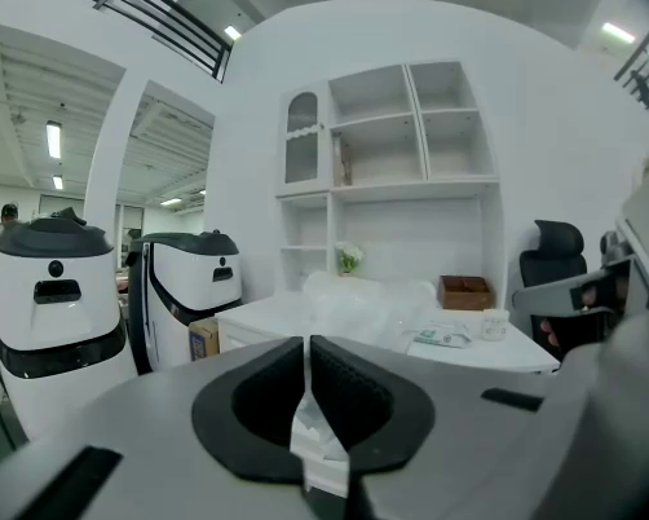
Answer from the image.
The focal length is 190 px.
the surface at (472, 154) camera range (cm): 75
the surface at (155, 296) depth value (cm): 79
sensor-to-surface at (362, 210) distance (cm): 101
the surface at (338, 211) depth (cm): 91
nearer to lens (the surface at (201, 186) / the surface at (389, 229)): surface at (389, 229)
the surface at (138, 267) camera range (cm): 82
